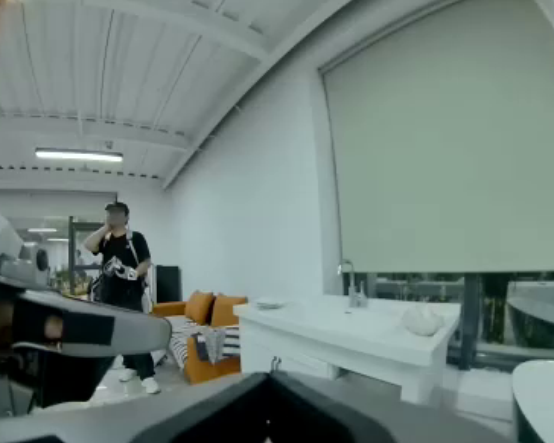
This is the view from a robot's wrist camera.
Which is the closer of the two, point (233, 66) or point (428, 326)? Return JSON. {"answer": "point (428, 326)"}
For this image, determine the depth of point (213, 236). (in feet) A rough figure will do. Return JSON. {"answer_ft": 9}
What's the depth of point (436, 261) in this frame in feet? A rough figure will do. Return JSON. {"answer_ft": 3}
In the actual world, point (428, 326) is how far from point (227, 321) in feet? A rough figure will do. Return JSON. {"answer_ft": 6}
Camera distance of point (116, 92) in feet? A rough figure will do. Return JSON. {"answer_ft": 7}
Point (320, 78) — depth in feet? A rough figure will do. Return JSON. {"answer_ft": 6}
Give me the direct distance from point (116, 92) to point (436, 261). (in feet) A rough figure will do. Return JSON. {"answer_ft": 10}
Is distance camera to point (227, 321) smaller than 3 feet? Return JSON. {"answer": false}
